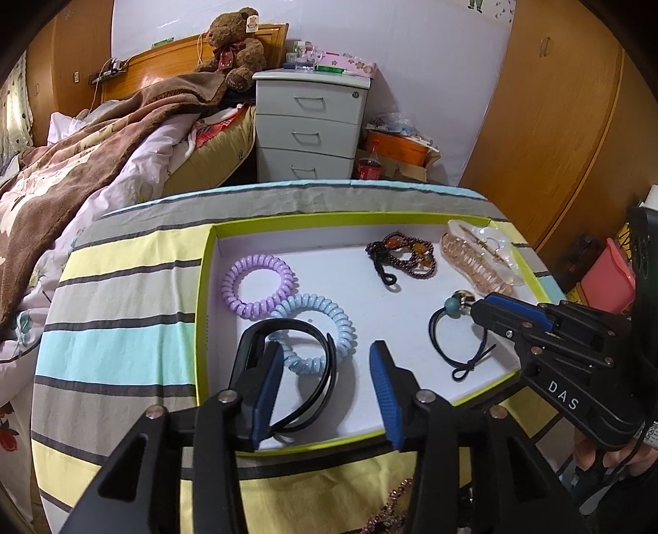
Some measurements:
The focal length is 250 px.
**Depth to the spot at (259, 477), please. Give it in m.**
0.102 meters

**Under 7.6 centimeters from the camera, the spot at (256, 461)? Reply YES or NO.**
NO

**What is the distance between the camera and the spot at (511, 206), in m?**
0.712 meters

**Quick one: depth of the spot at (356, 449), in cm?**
11.9 centimeters

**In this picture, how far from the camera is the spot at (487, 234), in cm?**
20.2 centimeters

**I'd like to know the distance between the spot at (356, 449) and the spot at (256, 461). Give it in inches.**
2.2 inches

